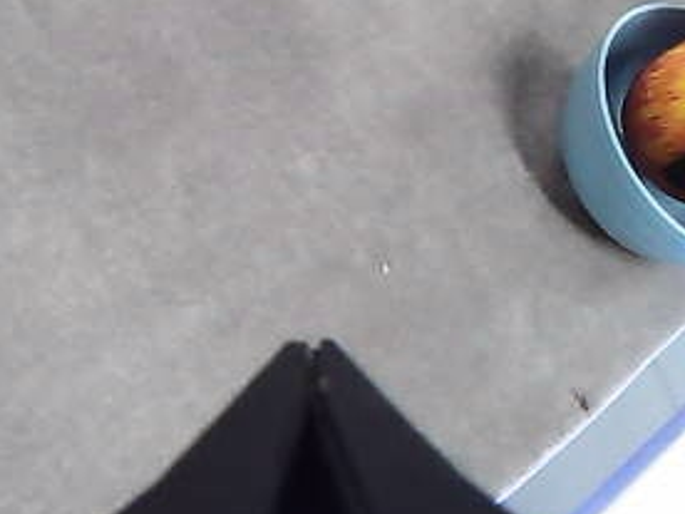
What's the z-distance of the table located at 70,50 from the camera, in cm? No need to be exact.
40 centimeters.

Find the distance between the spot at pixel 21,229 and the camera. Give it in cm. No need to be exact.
37 centimeters.

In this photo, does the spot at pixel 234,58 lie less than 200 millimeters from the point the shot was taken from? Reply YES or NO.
NO.

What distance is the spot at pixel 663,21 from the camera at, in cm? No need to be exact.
50 centimeters.

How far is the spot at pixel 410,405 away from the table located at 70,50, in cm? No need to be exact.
18 centimeters.

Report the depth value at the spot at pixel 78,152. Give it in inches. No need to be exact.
15 inches.

